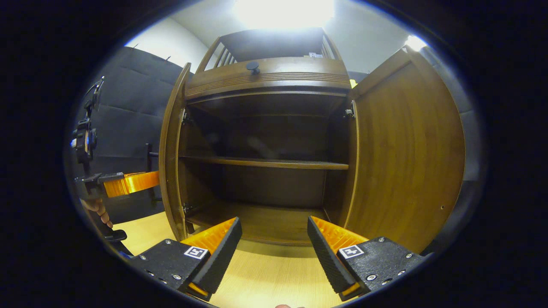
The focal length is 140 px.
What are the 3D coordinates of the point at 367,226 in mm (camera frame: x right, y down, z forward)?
(190, 161, 201)

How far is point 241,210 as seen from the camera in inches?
24.27

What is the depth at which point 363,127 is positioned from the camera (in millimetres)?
260

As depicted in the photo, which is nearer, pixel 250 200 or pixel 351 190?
pixel 351 190

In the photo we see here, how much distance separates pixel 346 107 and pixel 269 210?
612 millimetres

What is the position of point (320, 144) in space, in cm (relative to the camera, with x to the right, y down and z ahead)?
(22.6, -7.1, 65.3)

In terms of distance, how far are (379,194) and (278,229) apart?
0.397 m

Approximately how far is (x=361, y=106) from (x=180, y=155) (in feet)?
1.904

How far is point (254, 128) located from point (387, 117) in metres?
0.624

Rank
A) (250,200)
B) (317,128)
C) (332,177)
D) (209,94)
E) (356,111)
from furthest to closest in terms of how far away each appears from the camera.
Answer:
(250,200)
(317,128)
(332,177)
(209,94)
(356,111)

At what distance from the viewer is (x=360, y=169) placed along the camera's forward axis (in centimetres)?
27.0

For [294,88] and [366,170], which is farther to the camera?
[294,88]

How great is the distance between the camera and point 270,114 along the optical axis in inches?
26.08

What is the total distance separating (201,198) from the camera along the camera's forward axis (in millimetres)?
541

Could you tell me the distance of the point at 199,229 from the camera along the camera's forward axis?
1.528 feet

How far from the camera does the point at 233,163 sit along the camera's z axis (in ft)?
1.190

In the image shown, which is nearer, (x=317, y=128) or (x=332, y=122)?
(x=332, y=122)

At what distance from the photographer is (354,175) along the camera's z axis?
291 millimetres

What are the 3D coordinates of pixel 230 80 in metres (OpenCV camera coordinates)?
(-0.146, -0.288, 0.372)

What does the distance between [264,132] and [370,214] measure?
0.620 metres

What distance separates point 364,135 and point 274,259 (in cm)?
51.6

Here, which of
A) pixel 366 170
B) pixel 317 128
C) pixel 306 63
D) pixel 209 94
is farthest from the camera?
pixel 317 128

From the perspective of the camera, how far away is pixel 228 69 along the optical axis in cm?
37.8
